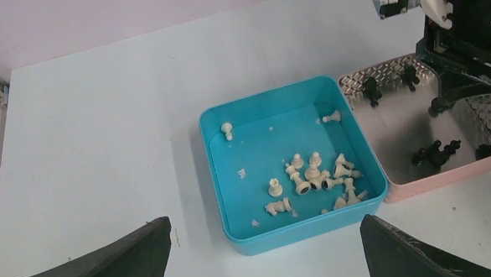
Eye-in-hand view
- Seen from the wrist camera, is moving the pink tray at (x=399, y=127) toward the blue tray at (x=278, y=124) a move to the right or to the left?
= left
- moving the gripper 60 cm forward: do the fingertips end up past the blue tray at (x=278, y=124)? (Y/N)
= Y
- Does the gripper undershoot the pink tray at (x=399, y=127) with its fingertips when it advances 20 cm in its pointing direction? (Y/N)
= Y
